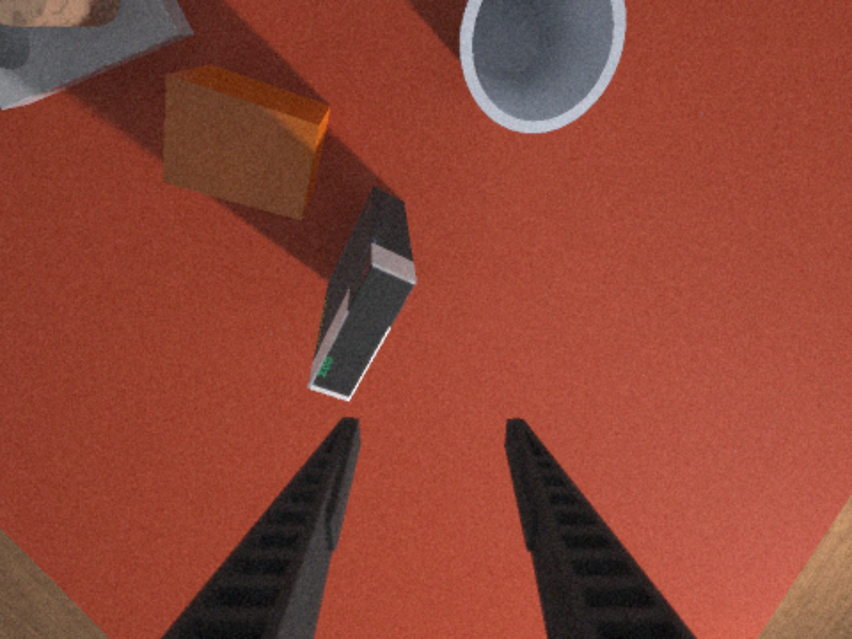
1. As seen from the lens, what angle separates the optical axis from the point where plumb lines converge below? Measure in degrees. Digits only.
31
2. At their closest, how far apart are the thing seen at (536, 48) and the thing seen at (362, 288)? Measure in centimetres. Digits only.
5.5
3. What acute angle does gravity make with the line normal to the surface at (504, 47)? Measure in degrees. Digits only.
0
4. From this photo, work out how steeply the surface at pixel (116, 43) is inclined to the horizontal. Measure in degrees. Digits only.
0
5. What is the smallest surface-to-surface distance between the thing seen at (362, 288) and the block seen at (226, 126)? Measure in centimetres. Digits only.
2.5
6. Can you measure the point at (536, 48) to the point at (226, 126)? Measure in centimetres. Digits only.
13.4
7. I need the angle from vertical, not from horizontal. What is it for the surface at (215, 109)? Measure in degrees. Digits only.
90
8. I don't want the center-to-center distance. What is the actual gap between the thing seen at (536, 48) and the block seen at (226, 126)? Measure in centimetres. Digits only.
5.4
